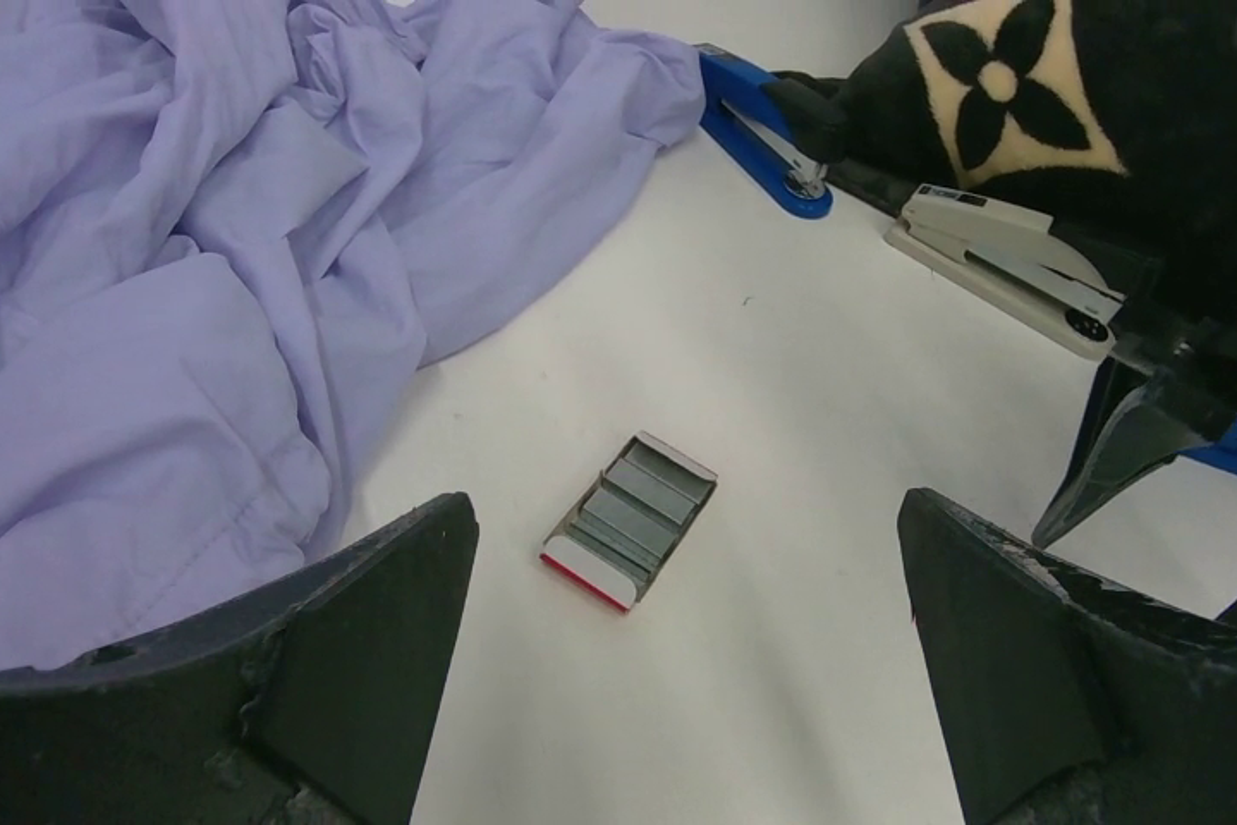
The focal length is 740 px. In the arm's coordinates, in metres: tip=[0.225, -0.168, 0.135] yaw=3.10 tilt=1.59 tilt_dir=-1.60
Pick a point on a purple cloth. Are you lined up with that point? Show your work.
Purple cloth: at (282, 188)
Spot straight below the gripper: (596, 722)
Gap right in the picture ≈ -0.136 m
Gap up in the picture ≈ 0.151 m
Picture right, in the arm's axes = (cos(yaw), sin(yaw)) = (cos(3.10), sin(3.10)) = (-0.999, 0.042)
Picture up, in the arm's axes = (-sin(yaw), cos(yaw)) = (-0.042, -0.999)
Move = gap right × picture right + gap up × picture up = -0.136 × (-0.999, 0.042) + 0.151 × (-0.042, -0.999) = (0.130, -0.157) m
Target = tip + move = (0.225, -0.168) + (0.130, -0.157) = (0.355, -0.325) m
Length of the move = √(0.130² + (-0.157)²) = 0.204 m
Lined up (within 0.02 m)? 0.204 ≥ 0.02, so no
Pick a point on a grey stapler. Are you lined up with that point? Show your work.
Grey stapler: at (1047, 270)
Spot straight below the gripper: (596, 722)
Gap right in the picture ≈ 0.238 m
Gap up in the picture ≈ 0.264 m
Picture right, in the arm's axes = (cos(yaw), sin(yaw)) = (cos(3.10), sin(3.10)) = (-0.999, 0.042)
Picture up, in the arm's axes = (-sin(yaw), cos(yaw)) = (-0.042, -0.999)
Move = gap right × picture right + gap up × picture up = 0.238 × (-0.999, 0.042) + 0.264 × (-0.042, -0.999) = (-0.249, -0.254) m
Target = tip + move = (0.225, -0.168) + (-0.249, -0.254) = (-0.024, -0.422) m
Length of the move = √((-0.249)² + (-0.254)²) = 0.356 m
Lined up (within 0.02 m)? 0.356 ≥ 0.02, so no
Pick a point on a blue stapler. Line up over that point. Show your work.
Blue stapler: at (779, 128)
Spot straight below the gripper: (596, 722)
Gap right in the picture ≈ 0.076 m
Gap up in the picture ≈ 0.344 m
Picture right, in the arm's axes = (cos(yaw), sin(yaw)) = (cos(3.10), sin(3.10)) = (-0.999, 0.042)
Picture up, in the arm's axes = (-sin(yaw), cos(yaw)) = (-0.042, -0.999)
Move = gap right × picture right + gap up × picture up = 0.076 × (-0.999, 0.042) + 0.344 × (-0.042, -0.999) = (-0.090, -0.340) m
Target = tip + move = (0.225, -0.168) + (-0.090, -0.340) = (0.135, -0.508) m
Length of the move = √((-0.090)² + (-0.340)²) = 0.352 m
Lined up before the move (within 0.02 m)? 0.352 ≥ 0.02, so no
